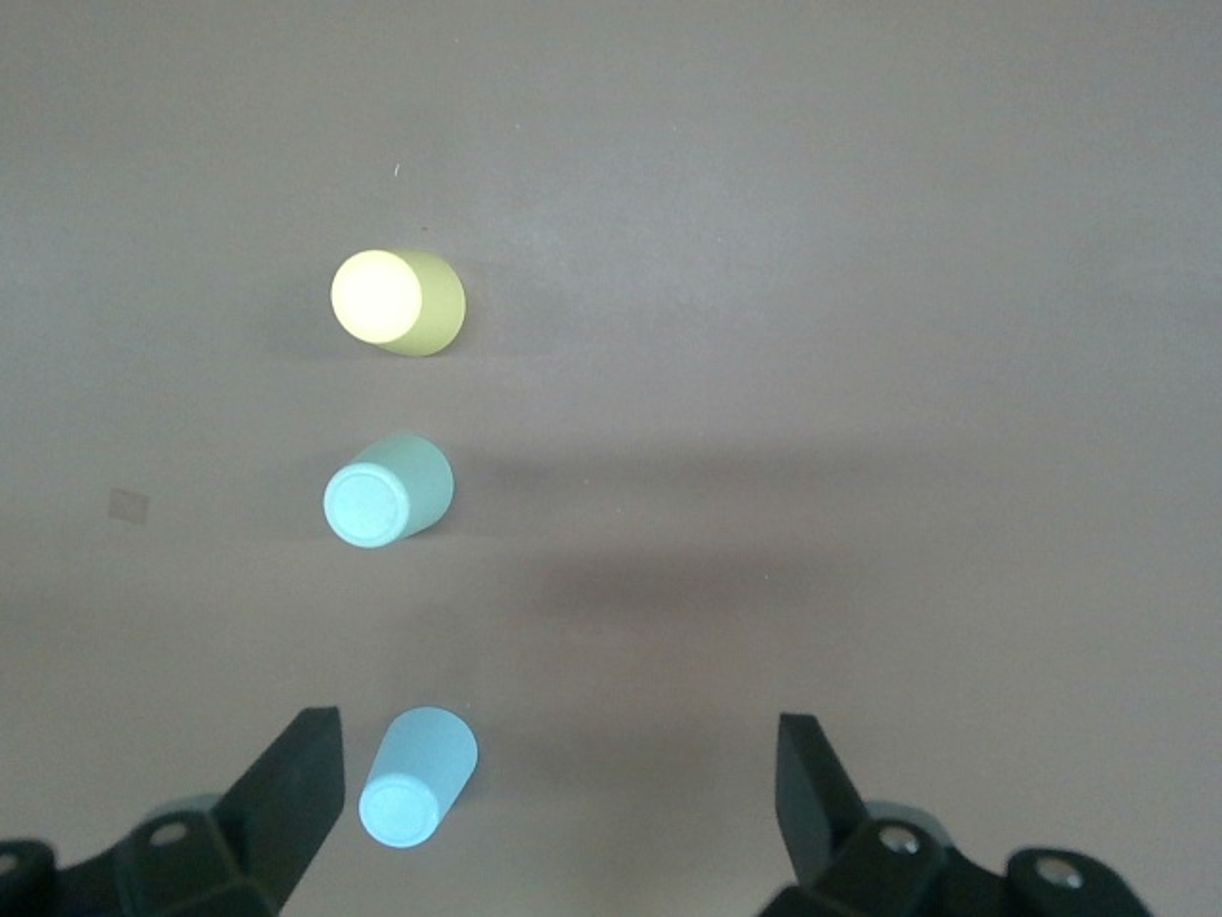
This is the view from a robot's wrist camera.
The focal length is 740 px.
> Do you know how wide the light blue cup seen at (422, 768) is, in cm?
about 6.2 centimetres
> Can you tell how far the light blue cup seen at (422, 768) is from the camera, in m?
about 0.527 metres
